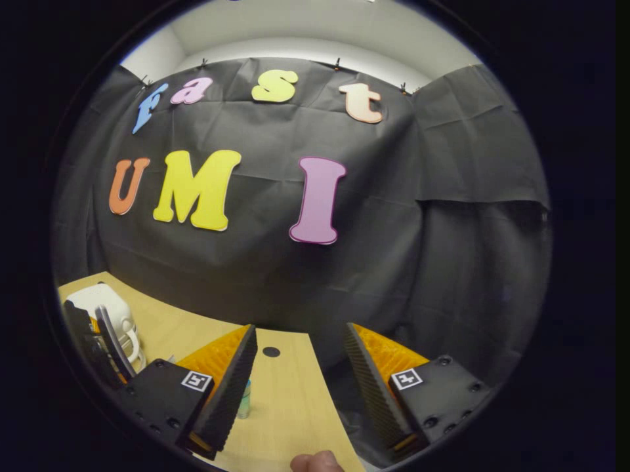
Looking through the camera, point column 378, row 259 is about 0.804m away.
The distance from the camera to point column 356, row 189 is 0.764m.
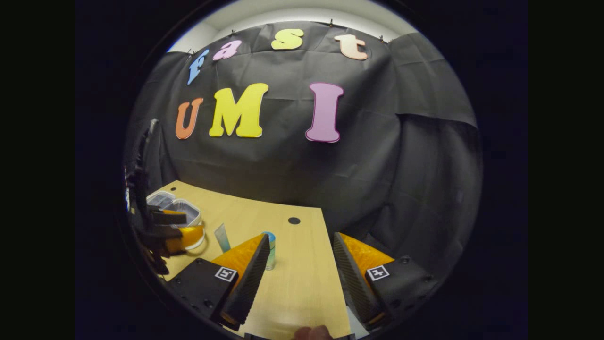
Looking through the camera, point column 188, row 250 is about 0.369m away.
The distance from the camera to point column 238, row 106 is 0.663m.
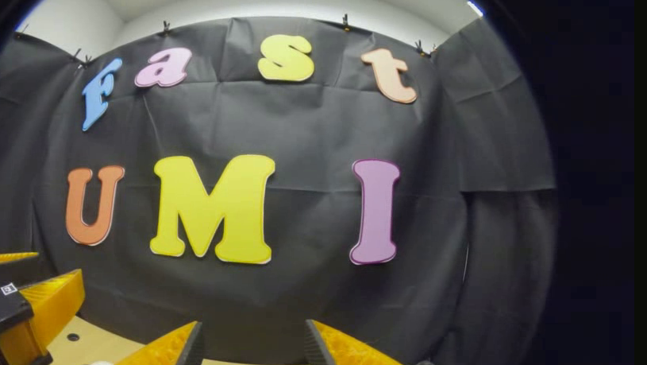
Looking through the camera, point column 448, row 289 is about 0.782m away.
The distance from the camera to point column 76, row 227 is 0.580m.
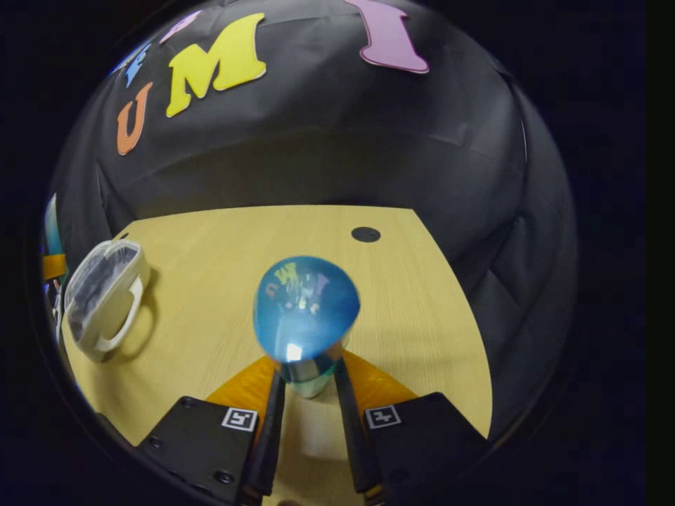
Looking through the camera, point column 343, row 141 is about 0.512m away.
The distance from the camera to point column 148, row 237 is 0.451m.
